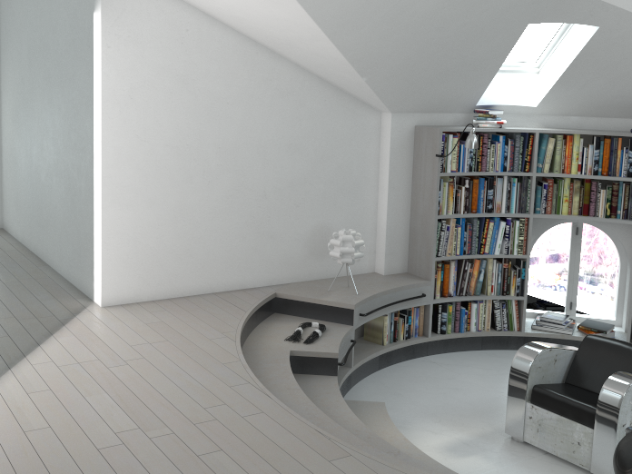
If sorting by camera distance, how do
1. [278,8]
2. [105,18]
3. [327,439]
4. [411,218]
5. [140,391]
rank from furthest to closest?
[411,218]
[105,18]
[278,8]
[140,391]
[327,439]

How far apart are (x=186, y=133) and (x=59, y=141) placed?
4.24 feet

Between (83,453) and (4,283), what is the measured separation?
3.22 m

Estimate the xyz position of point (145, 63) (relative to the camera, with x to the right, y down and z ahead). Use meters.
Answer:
(-1.28, -1.30, 5.91)

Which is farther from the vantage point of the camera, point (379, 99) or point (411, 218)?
point (411, 218)

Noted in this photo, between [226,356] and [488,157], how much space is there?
3359 millimetres

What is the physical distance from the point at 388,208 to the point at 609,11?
2.44 meters

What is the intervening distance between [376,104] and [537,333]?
2.62m

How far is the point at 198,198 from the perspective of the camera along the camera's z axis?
6.37 meters

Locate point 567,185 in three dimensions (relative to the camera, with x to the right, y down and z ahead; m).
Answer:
(2.27, -0.47, 7.43)

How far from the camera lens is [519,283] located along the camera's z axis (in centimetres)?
758

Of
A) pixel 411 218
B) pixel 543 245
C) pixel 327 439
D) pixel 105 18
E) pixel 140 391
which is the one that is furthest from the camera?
pixel 543 245

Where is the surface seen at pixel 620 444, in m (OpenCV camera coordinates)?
(1.38, 0.94, 3.82)

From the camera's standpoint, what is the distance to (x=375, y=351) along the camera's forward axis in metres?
6.94

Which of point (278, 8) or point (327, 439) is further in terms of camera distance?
point (278, 8)

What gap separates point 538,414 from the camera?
18.4ft

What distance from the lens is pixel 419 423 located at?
6000 mm

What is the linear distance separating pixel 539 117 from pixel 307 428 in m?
4.52

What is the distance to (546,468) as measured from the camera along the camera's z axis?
17.8ft

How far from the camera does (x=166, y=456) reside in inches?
151

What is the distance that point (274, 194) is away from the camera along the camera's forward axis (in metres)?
6.75

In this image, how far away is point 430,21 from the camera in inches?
226

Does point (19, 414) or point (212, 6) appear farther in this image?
point (212, 6)
